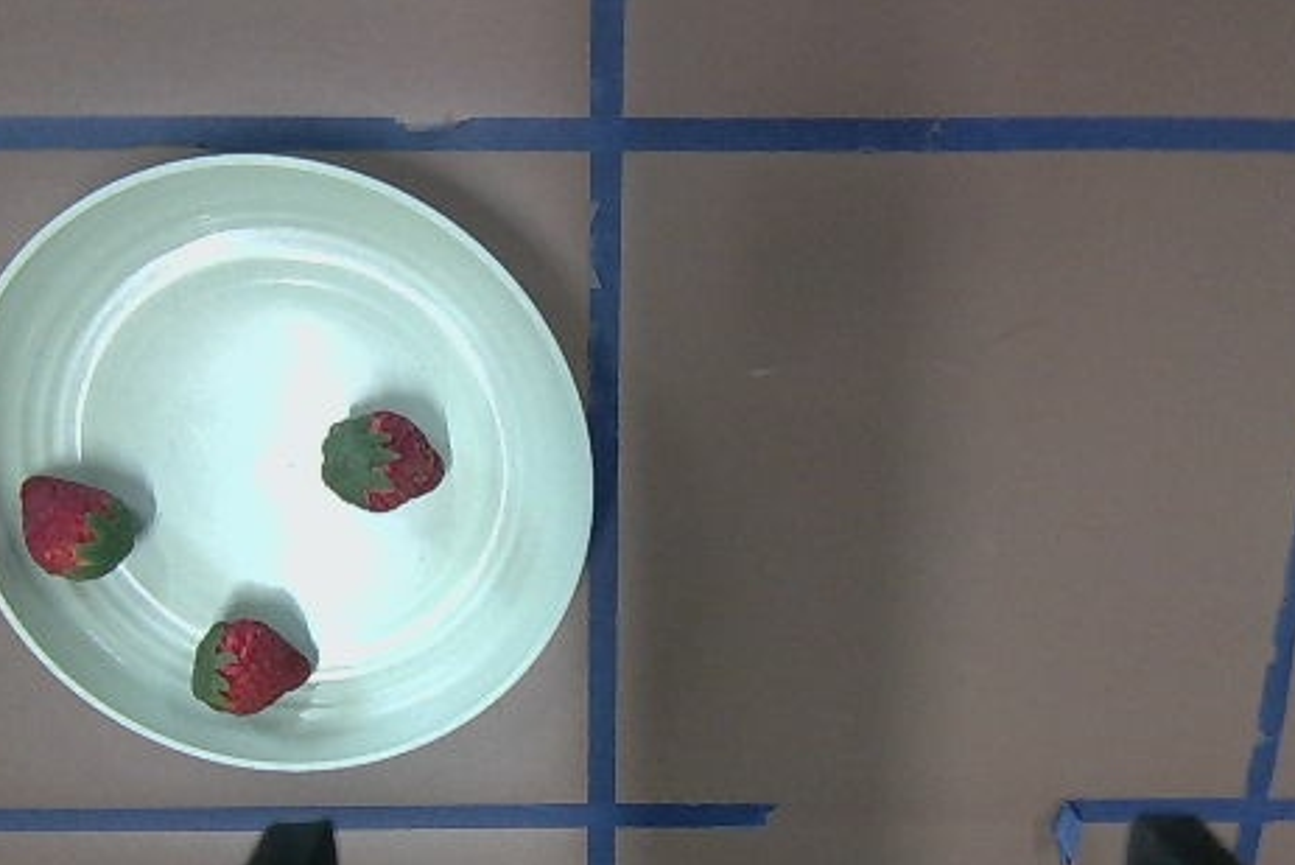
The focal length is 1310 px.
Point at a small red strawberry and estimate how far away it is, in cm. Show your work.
Location: (378, 463)
Edges: (327, 485), (424, 436)
Apparent span = √((424 - 327)² + (485 - 436)²) = 109 px
Real span ≈ 3.3 cm
Depth = focal length × real span / apparent span = 1310 × 3.3 / 109 = 39.7 cm
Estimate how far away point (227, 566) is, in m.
0.437
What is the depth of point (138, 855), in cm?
47.9
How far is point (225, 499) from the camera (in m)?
0.430
